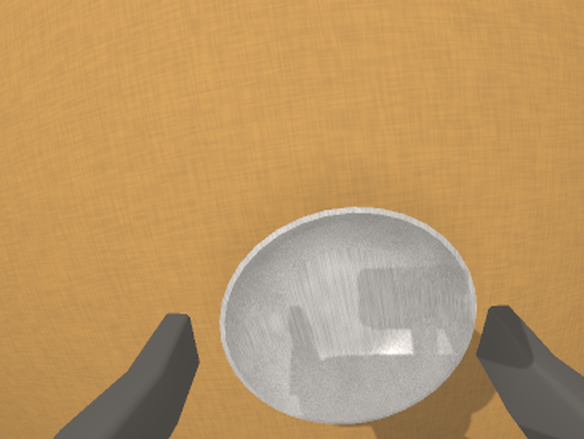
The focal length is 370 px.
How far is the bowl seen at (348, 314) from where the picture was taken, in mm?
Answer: 240 mm
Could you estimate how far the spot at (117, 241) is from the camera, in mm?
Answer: 235 mm
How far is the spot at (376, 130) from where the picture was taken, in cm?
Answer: 20.8 cm
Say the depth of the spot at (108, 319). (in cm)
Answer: 25.5 cm
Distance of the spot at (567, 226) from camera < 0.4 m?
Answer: yes
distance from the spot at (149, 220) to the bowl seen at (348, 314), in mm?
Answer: 146 mm
